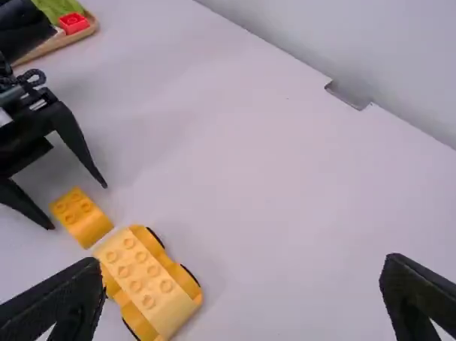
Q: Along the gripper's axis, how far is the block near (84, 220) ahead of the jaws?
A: About 0.147 m, forward only.
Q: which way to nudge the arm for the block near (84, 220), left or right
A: Looks like left.
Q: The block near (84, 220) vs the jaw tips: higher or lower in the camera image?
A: The block near (84, 220) is higher in the camera image.
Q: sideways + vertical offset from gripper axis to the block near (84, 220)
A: Move 0.144 m left and 0.090 m down.
